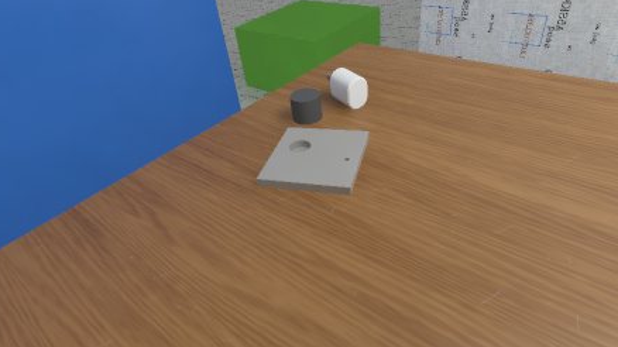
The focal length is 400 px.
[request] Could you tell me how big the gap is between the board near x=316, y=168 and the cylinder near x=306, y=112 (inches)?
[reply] 0.8 inches
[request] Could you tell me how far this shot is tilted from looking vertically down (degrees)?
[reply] 54°
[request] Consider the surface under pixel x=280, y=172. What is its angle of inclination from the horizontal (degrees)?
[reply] 1°
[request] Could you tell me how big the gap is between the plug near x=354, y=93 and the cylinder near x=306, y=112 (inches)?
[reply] 1.0 inches
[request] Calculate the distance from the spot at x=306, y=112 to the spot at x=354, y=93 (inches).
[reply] 2.3 inches
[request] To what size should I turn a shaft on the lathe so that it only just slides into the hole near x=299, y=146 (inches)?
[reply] 0.9 inches
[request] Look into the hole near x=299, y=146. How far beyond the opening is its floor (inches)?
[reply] 0.3 inches
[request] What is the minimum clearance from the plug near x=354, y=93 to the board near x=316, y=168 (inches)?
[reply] 2.1 inches
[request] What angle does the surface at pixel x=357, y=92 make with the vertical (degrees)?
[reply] 0°
